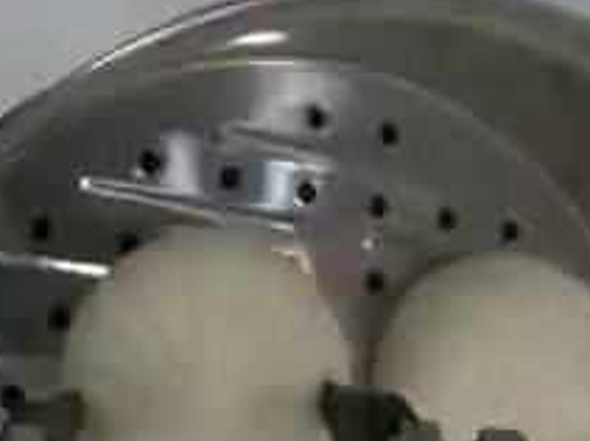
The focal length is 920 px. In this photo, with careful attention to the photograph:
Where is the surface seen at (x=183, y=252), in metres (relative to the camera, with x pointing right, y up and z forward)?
(-0.027, -0.008, 0.218)

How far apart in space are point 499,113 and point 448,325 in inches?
2.82

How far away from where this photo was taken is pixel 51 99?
0.572 feet

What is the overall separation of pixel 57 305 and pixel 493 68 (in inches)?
5.47

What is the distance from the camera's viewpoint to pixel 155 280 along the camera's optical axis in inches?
8.28

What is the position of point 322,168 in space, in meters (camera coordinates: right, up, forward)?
(0.007, 0.016, 0.279)

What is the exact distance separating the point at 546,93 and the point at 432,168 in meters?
0.04

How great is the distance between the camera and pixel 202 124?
0.858 feet

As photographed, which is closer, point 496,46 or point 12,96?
point 496,46

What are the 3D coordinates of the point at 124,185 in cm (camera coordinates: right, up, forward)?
(-4.8, 1.0, 25.2)

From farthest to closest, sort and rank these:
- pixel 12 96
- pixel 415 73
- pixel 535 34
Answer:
pixel 12 96 → pixel 415 73 → pixel 535 34

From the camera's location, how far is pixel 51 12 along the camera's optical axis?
15.22 inches

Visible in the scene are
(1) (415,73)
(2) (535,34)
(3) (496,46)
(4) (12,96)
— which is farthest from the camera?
(4) (12,96)

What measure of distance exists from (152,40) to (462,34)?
100 mm

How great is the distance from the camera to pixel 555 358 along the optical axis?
249mm

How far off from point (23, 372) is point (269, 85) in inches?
4.25

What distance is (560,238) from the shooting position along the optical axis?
0.31 meters

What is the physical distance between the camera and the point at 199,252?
21.8 cm

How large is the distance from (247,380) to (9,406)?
77mm

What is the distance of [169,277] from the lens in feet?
0.69

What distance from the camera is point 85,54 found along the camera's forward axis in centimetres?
39.3

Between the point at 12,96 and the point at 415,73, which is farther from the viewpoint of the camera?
the point at 12,96
